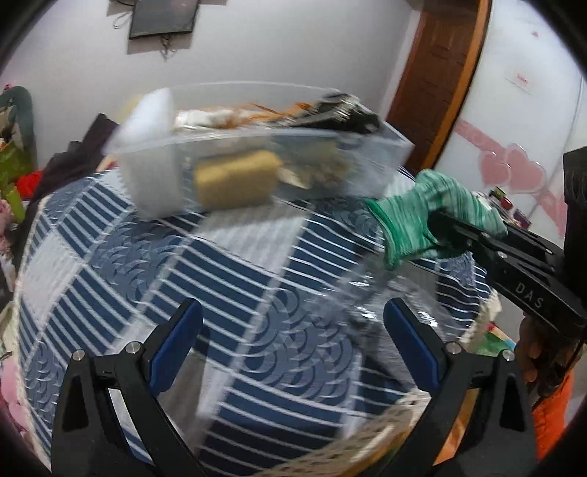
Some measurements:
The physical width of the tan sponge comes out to 67 mm.
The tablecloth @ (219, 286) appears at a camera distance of 143 mm.
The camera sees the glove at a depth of 136 mm.
